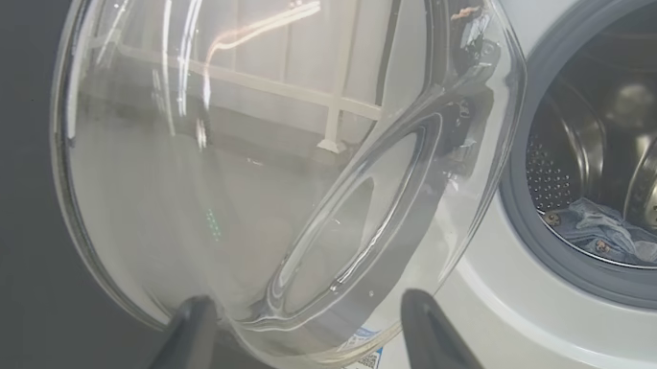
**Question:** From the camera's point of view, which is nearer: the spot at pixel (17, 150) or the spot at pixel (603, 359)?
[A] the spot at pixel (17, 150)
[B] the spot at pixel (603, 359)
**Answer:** A

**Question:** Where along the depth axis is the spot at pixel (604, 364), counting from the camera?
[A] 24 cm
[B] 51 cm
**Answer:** B

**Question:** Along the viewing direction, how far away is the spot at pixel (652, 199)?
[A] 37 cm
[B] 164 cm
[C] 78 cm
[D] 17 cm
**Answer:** C

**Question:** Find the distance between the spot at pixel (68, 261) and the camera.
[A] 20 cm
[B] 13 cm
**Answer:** A

